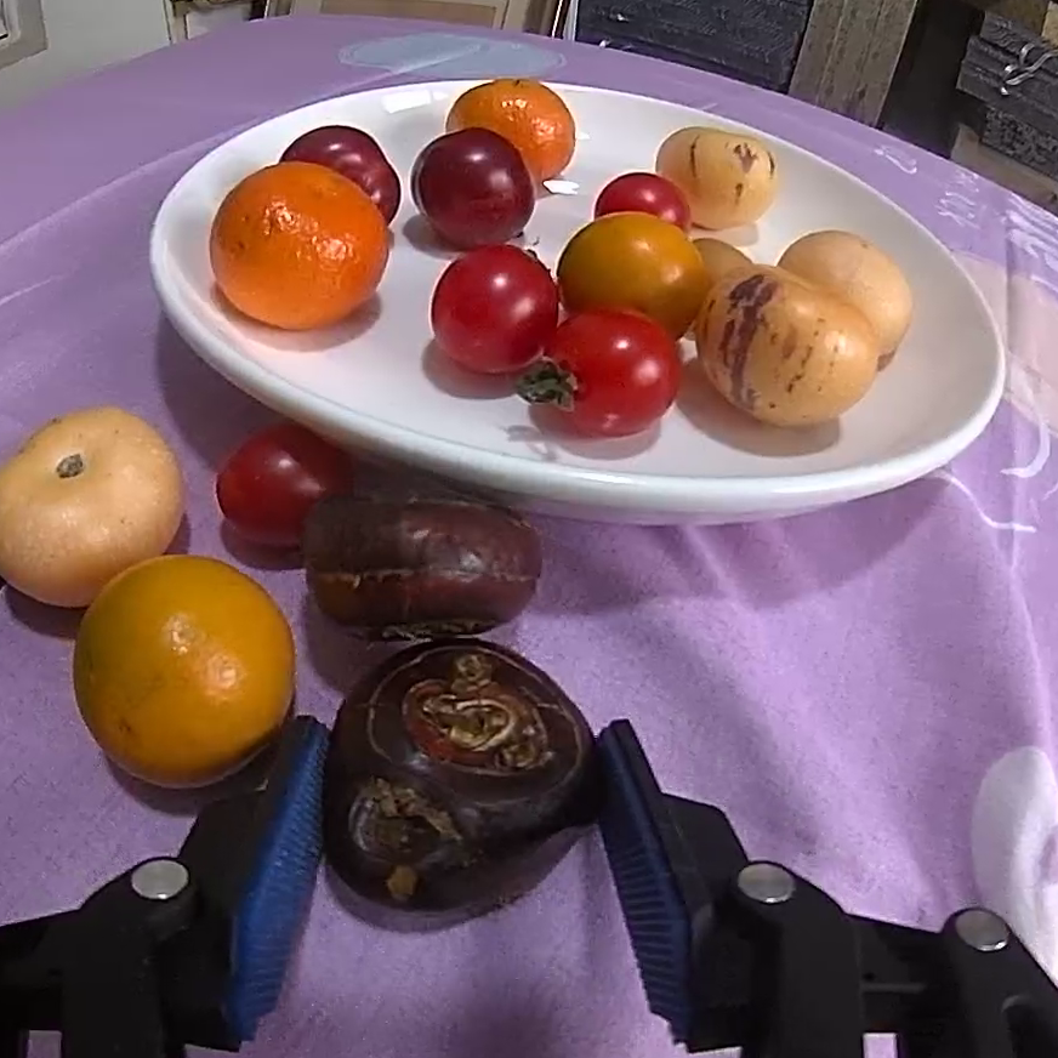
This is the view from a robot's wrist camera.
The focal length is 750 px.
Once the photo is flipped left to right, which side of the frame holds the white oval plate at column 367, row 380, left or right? Right.
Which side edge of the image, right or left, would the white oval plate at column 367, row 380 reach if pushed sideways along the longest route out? Right.
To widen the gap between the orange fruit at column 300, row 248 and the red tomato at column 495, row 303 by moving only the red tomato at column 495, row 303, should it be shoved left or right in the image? Right.
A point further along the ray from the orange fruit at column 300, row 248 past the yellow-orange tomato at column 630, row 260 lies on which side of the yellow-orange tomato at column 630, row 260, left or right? Right.
